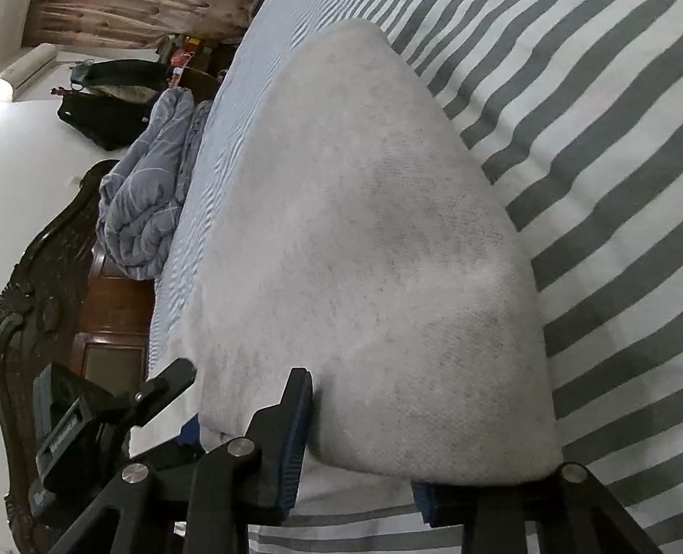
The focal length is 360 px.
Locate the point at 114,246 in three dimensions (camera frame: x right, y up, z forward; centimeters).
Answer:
(-86.4, 11.8, 115.6)

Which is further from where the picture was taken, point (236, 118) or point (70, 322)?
point (70, 322)

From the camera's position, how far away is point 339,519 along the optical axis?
14.1 cm

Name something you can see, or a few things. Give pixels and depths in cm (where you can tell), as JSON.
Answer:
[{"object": "grey-and-white striped bedsheet", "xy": [645, 185]}, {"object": "crumpled blue-grey blanket", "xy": [147, 203], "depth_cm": 103.2}, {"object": "dark carved wooden headboard", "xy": [37, 301]}, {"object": "pants", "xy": [384, 255]}]

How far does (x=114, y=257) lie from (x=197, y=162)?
0.552 metres

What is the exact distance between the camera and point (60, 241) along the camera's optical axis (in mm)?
1385

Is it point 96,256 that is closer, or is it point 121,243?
point 121,243

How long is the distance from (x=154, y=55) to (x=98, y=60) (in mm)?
605

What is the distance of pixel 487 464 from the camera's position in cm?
6.3

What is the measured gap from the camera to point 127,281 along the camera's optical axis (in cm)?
142.2

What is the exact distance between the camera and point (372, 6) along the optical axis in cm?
17.6

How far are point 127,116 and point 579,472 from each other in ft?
8.928

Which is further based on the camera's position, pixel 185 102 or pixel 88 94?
pixel 88 94

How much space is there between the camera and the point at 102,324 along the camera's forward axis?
4.156 ft

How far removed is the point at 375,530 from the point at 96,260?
69.43 inches

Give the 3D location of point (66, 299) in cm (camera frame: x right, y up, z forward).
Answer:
(-125.1, -9.5, 125.6)

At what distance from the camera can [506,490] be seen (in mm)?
60

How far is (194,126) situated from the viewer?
1295 mm
